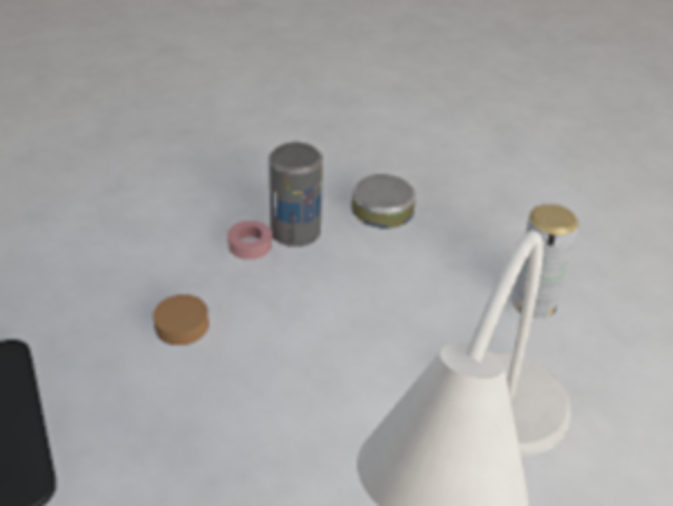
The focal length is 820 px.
> What depth does the camera see the can at pixel x=384, y=201 at (inches)?
41.6 inches.
> please estimate depth for the spot at x=562, y=232
Report lengths in inches.
34.1 inches.
> For this image, determine the depth of the spot at x=411, y=217. Report lengths in inches.
42.4 inches.
> Is the spot at x=304, y=210 further away from the camera than the spot at x=141, y=128? Return a boolean.
False
> Verify: the spot at x=125, y=264 has smaller depth from the camera than the spot at x=34, y=458. Return a boolean.
False
> How far off is the spot at x=81, y=244 from whoever took this picture (inches)?
40.5 inches.
